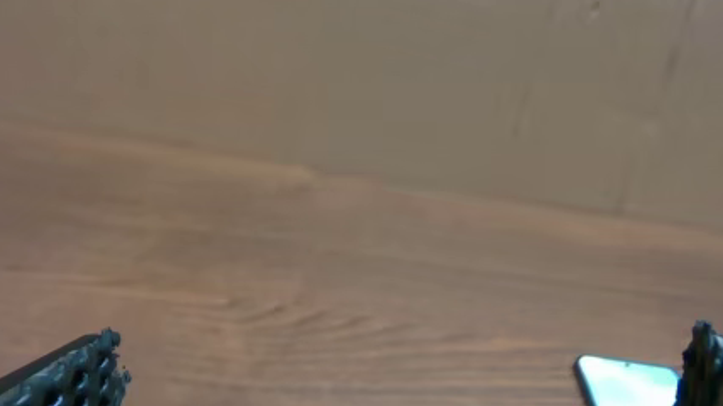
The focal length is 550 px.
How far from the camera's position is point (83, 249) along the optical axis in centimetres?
44.2

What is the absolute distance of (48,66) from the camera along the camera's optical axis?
60.9 centimetres

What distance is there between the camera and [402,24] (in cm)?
56.8

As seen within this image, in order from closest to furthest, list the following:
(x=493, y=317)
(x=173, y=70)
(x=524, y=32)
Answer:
(x=493, y=317)
(x=524, y=32)
(x=173, y=70)

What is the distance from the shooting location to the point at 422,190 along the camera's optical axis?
62.8 centimetres

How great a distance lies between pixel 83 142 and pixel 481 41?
446 millimetres

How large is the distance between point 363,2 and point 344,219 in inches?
8.84

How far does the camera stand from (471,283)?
1.563 feet

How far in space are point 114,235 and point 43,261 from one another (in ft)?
0.186

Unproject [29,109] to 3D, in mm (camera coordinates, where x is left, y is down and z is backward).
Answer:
(376, -107, -631)

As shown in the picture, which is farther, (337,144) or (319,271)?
(337,144)

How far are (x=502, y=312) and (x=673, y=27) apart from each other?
0.364 metres

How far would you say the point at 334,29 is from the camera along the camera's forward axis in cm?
57.4

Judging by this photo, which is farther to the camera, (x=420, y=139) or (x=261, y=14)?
(x=420, y=139)

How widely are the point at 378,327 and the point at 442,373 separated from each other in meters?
0.058

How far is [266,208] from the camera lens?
1.776 ft

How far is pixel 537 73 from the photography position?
0.583 metres

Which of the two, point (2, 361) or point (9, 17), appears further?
point (9, 17)

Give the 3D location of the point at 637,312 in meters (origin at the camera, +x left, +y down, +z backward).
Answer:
(-0.240, 0.095, -0.472)

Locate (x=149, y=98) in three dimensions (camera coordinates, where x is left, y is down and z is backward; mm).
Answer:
(236, -117, -618)

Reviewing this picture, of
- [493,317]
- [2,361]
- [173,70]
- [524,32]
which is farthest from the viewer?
[173,70]

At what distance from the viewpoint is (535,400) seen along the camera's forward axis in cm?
36.5

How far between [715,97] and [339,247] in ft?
1.471
